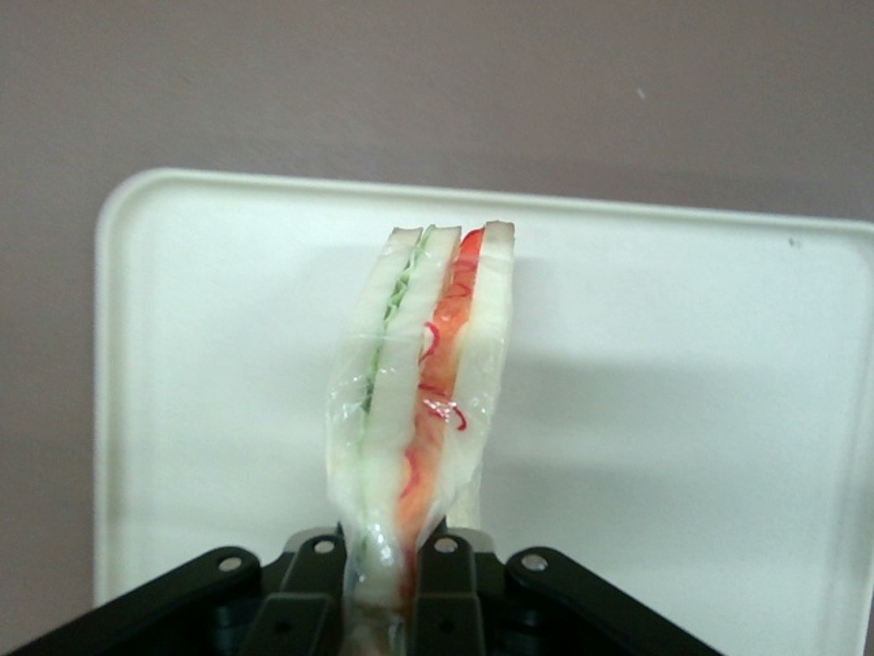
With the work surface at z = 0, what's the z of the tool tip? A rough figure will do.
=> 9 centimeters
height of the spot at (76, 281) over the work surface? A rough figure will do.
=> 0 centimeters
